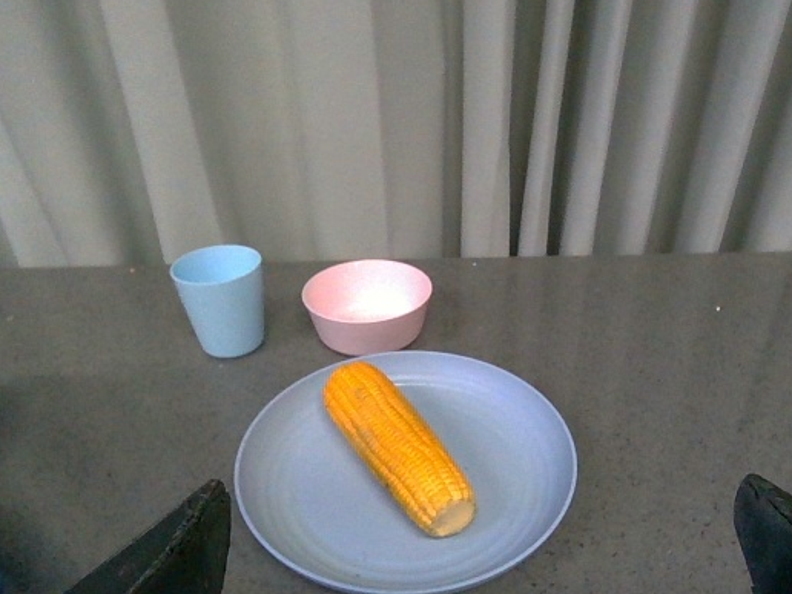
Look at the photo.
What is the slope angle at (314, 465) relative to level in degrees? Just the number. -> 5
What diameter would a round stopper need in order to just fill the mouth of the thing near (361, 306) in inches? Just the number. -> 4.4
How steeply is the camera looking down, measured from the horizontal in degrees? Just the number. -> 28
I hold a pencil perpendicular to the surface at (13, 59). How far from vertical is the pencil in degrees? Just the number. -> 85
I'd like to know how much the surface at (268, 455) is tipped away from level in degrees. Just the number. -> 38
